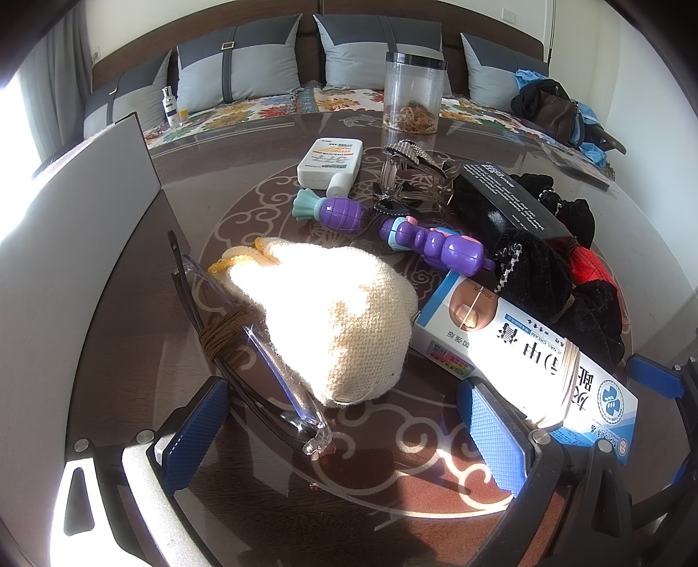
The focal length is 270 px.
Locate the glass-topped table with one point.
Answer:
(131, 279)

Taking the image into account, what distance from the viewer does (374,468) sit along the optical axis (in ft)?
0.306

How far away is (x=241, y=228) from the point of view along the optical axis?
0.180 m

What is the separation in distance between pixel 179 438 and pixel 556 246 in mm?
220

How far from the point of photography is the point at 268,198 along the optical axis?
7.98 inches

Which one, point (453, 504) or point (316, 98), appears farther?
point (316, 98)

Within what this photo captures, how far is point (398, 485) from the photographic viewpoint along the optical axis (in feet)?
0.290

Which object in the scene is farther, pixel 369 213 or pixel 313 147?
pixel 313 147

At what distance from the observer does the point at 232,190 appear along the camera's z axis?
214 mm

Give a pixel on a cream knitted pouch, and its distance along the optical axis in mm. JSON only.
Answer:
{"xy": [336, 323], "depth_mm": 87}

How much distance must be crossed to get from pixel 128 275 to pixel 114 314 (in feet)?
0.117

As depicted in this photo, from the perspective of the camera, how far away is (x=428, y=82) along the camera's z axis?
0.823 feet

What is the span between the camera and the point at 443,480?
0.088 metres

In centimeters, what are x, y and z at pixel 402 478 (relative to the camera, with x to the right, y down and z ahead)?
(2.4, 7.2, 9.0)

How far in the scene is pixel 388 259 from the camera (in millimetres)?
160

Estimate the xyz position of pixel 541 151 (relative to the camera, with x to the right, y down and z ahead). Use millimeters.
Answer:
(374, -282, 341)

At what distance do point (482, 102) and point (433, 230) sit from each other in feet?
4.332

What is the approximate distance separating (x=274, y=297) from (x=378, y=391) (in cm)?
5.1

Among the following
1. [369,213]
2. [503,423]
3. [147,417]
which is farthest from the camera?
[369,213]
